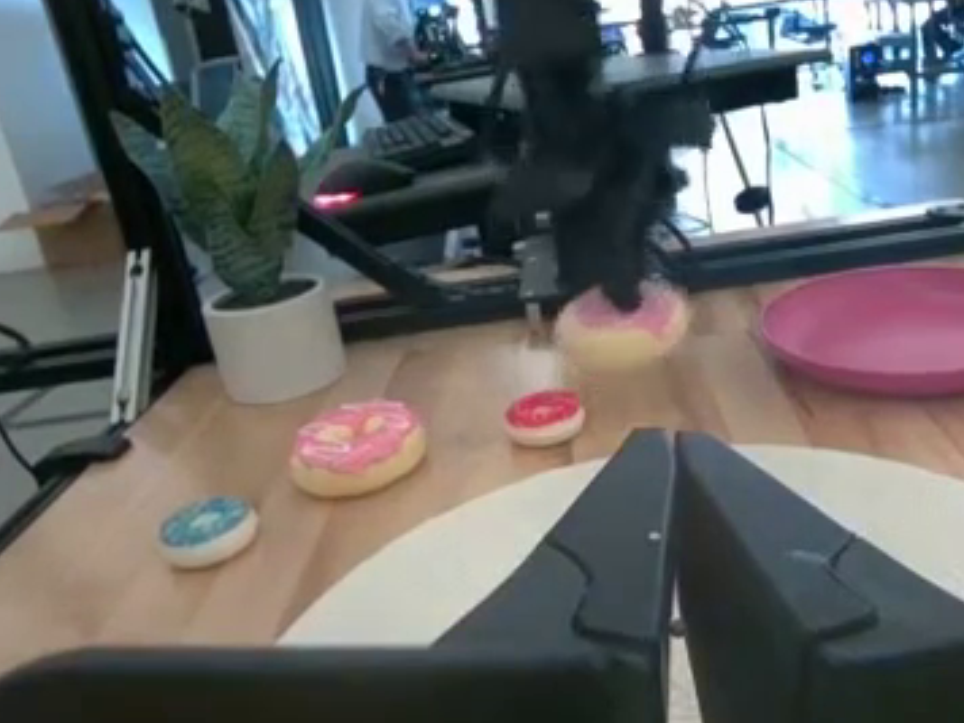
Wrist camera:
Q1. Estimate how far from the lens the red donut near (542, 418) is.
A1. Looks like 53.9 cm.

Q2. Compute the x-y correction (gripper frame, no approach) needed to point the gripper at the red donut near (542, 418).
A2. Move 4.4 cm to the left and 18.9 cm down.

